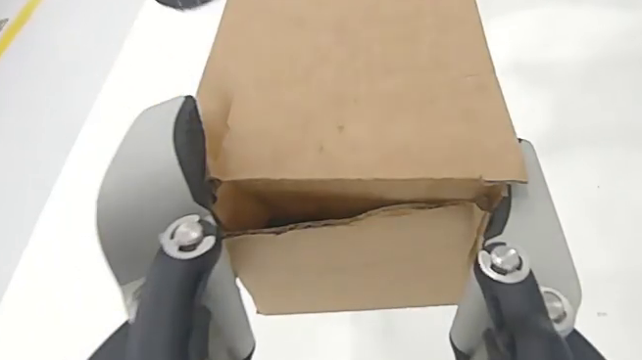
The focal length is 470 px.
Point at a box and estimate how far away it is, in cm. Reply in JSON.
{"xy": [366, 151], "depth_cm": 11.0}
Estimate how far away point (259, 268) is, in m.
0.124
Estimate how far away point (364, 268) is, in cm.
12.8
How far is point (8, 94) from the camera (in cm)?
185.3
